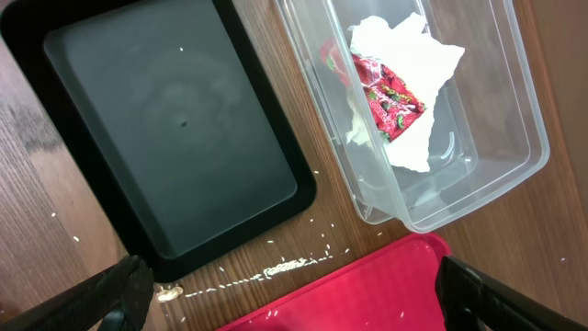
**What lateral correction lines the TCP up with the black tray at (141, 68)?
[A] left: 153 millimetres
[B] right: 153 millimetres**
[A]

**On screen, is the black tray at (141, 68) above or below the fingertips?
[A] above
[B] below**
[A]

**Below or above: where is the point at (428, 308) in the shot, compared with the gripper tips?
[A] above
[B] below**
[B]

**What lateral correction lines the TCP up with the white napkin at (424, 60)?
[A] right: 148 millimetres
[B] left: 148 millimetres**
[A]

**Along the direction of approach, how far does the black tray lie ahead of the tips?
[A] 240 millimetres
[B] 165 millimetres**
[A]

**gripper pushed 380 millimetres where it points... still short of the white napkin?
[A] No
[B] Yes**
[A]

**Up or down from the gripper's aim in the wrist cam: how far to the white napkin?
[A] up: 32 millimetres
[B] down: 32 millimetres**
[A]

